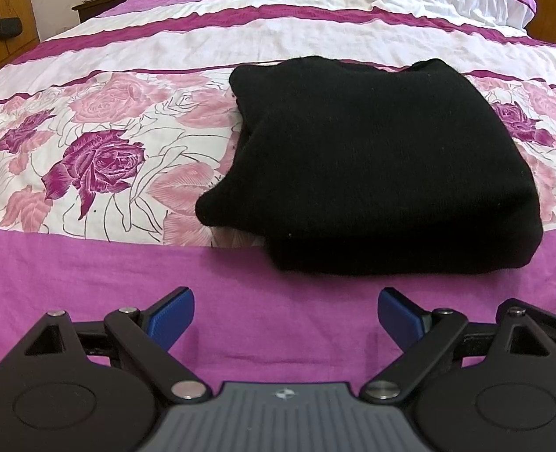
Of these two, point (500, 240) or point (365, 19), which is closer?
point (500, 240)

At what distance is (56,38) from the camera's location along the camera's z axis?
0.681 meters

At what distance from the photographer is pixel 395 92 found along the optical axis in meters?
0.209

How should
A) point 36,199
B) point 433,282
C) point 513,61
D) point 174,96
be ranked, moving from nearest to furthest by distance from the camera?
point 433,282
point 36,199
point 174,96
point 513,61

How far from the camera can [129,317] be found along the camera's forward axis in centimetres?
9.0

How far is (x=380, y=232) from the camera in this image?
158 mm

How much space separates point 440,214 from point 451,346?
0.312 feet

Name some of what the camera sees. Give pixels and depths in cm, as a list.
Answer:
- bedspread (112, 71): 37.6 cm
- black garment (375, 168): 16.8 cm

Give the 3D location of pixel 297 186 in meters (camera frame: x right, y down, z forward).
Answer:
(0.010, -0.020, 0.165)

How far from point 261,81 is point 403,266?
0.168m

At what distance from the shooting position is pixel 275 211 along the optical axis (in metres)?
0.162

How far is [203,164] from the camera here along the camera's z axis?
0.240 metres

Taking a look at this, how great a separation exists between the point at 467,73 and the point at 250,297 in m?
0.432

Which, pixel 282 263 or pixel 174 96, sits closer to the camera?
pixel 282 263

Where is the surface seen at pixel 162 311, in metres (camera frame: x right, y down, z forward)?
(-0.041, 0.030, 0.108)

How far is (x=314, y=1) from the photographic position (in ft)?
2.185

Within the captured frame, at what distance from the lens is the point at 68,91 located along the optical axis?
0.356m

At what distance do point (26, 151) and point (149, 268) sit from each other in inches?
8.49
